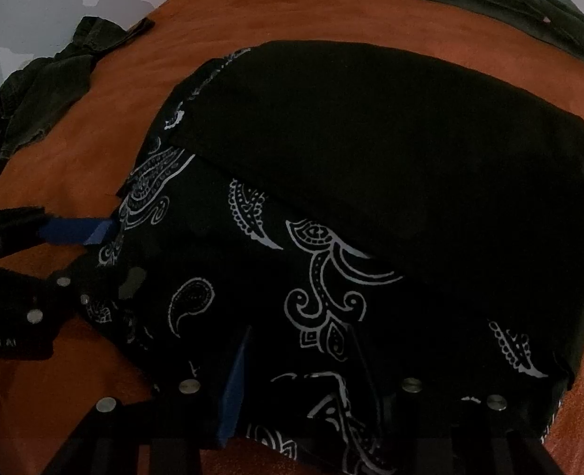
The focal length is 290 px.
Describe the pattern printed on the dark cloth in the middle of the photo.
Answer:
It has a pale paisley pattern with teardrop shapes and curling scrolls.
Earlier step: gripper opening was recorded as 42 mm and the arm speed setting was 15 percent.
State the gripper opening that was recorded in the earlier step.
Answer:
The gripper opening was recorded as 42 mm.
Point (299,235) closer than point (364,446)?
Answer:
no
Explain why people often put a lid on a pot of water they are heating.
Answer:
A lid keeps the heat in, so the water boils sooner.
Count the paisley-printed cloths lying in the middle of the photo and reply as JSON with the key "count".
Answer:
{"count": 1}
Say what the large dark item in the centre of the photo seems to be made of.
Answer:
It seems to be made of thin woven fabric, such as cotton.
